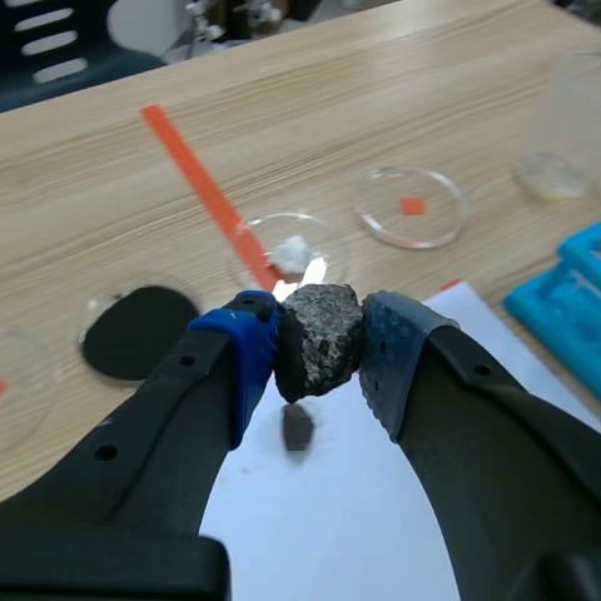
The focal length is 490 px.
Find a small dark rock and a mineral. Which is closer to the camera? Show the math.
Small dark rock: at (297, 430), depth ≈ 28.0 cm
Mineral: at (321, 328), depth ≈ 13.7 cm
Depths: 13.7 < 28.0
Closer: mineral
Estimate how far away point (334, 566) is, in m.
0.255
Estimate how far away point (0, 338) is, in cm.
33.1
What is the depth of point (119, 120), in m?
0.471
